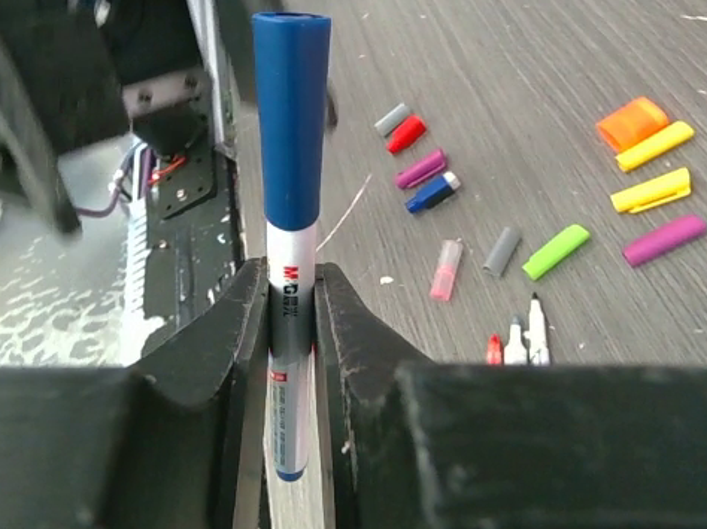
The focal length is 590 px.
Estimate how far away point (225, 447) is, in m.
0.062
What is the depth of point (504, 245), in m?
0.365
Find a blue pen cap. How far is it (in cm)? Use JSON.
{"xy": [290, 40], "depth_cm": 9.0}
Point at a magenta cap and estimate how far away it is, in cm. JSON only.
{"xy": [688, 227], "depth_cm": 31.2}
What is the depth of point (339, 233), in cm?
45.6
